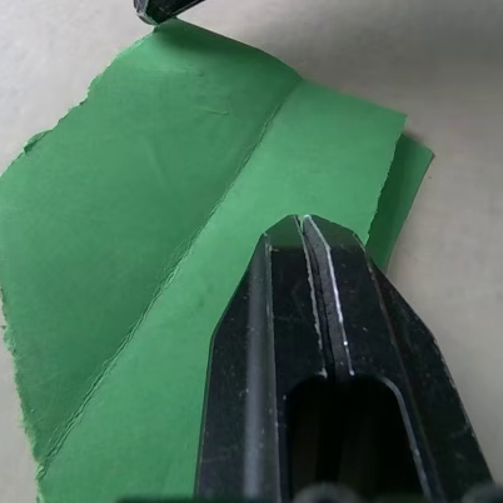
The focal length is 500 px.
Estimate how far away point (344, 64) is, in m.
0.155
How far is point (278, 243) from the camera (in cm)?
8.1
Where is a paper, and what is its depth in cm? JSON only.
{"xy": [129, 215], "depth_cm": 10.9}
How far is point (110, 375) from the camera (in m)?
0.090
